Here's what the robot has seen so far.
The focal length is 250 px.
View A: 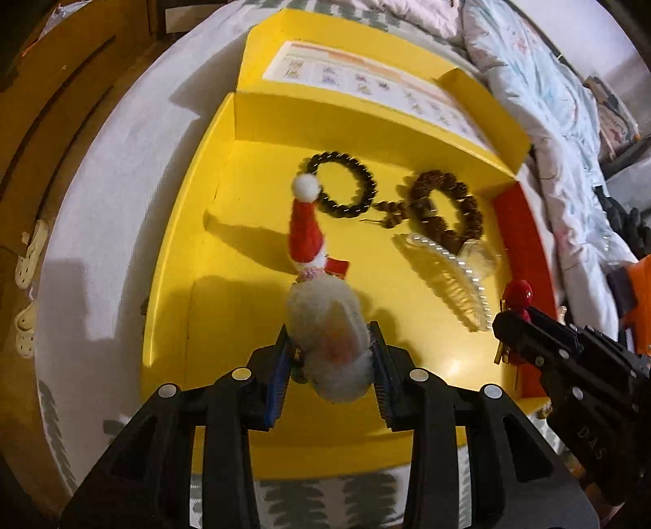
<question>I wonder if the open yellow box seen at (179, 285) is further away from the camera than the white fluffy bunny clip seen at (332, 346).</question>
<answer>yep</answer>
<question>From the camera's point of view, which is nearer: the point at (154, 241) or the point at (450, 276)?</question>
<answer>point at (154, 241)</answer>
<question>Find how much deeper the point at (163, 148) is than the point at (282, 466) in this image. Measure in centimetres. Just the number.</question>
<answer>7.5</answer>
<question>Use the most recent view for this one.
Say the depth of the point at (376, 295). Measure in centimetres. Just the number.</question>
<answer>18.8</answer>
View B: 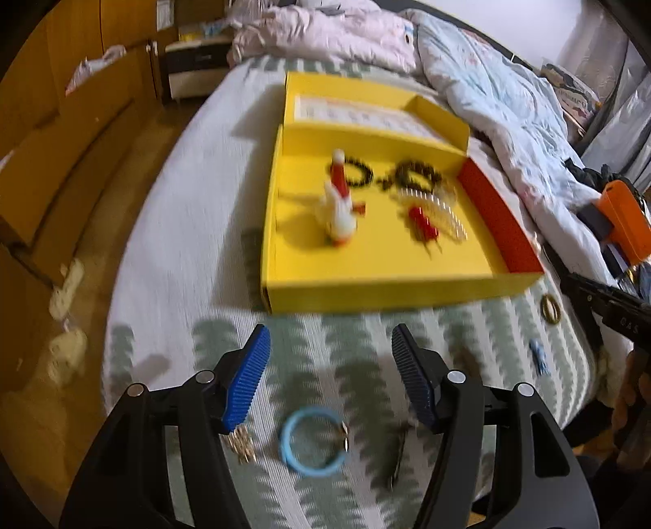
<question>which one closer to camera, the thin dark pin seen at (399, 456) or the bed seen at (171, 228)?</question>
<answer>thin dark pin</answer>
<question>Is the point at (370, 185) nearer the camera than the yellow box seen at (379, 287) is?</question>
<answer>nope</answer>
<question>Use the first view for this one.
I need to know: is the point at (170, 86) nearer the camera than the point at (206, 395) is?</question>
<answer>nope</answer>
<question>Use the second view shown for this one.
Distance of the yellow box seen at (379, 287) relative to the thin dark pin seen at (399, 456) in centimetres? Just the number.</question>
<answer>16.7</answer>
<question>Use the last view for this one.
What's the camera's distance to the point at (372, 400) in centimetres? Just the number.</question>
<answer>21.1</answer>
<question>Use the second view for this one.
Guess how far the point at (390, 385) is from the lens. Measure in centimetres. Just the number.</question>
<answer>22.1</answer>
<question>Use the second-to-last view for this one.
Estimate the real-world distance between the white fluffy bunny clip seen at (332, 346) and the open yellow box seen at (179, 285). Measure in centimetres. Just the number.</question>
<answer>10.0</answer>
